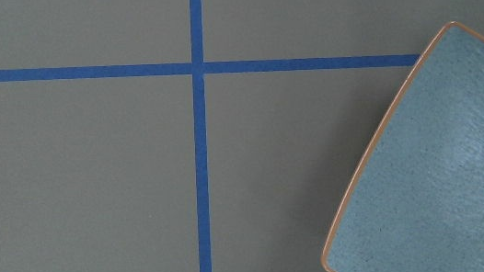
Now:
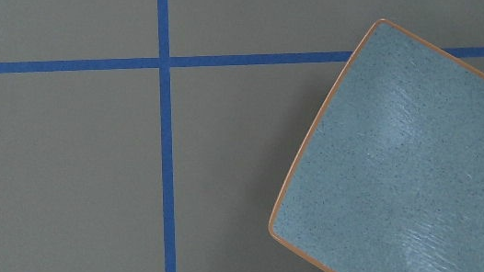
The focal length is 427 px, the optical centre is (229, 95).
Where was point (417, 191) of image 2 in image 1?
[483, 215]
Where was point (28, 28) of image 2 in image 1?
[47, 30]
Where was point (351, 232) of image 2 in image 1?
[412, 262]
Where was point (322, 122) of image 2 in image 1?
[381, 140]
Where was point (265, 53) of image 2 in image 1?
[309, 57]
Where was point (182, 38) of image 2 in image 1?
[217, 40]
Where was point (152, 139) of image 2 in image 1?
[185, 153]
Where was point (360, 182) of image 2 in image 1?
[421, 205]
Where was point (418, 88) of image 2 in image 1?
out of view
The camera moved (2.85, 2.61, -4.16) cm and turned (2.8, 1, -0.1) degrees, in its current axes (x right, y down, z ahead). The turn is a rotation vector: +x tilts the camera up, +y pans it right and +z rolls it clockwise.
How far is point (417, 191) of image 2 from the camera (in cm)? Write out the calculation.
Match in image 1: (483, 215)
Lens distortion: small
With the camera's turn undone = (483, 215) rotated by (-2.8, -1, 0.1) degrees = (477, 237)
Parallax in x = 477 - 417 = 60 px
Pixels from centre = 477 - 229 = 248 px
Depth = (focal length * move right - pixels from centre * move ahead) / parallax = (427 * 2.85 - 248 * (-4.16)) / 60 = (1216.95 - (-1031.68)) / 60 = 2248.63 / 60 = 37.5 cm
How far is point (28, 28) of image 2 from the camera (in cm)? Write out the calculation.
Match in image 1: (47, 30)
Lens distortion: small
With the camera's turn undone = (47, 30) rotated by (-2.8, -1, 0.1) degrees = (39, 50)
Parallax in y = 50 - 28 = 22 px
Pixels from centre = 50 - 95 = -45 px
Depth = (focal length * move down - pixels from centre * move ahead) / parallax = (427 * 2.61 - (-45) * (-4.16)) / 22 = (1114.47 - 187.2) / 22 = 927.27 / 22 = 42.1 cm
